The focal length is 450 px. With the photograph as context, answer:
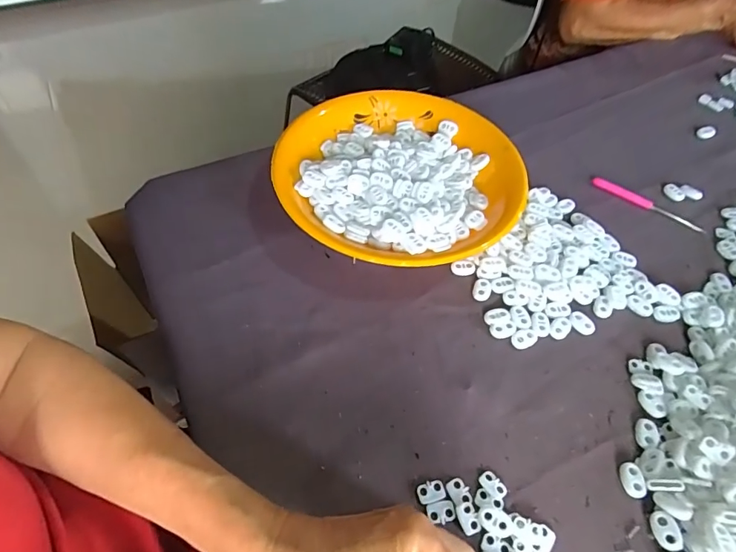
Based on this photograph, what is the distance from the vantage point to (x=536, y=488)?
12.18 inches

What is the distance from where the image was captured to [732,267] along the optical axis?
0.436 meters

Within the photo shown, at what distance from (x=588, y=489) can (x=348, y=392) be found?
180 millimetres

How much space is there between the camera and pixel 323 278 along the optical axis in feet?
1.322

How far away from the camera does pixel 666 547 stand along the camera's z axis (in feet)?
0.941

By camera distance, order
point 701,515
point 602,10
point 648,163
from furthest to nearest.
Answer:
point 602,10 > point 648,163 > point 701,515

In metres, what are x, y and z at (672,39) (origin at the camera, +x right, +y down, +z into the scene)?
(0.475, -0.368, 0.701)

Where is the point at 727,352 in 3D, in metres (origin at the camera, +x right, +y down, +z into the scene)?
(0.290, 0.061, 0.363)

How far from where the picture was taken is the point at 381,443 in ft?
1.055

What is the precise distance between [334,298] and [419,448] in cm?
14.2

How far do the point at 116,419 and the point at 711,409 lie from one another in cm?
40.6

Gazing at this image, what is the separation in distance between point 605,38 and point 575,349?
600 mm

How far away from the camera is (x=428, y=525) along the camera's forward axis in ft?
0.765

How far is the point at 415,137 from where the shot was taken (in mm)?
503

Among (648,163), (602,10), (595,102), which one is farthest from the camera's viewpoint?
(602,10)

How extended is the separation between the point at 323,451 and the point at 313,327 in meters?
0.100

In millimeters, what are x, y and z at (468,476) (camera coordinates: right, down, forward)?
(69, 139, 311)

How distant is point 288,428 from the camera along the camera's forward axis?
0.319m

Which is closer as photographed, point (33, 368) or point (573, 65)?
point (33, 368)

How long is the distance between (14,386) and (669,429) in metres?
0.439

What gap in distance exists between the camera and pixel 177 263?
0.394 metres

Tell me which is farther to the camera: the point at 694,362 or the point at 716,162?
the point at 716,162

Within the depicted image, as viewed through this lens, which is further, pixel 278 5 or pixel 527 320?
pixel 278 5
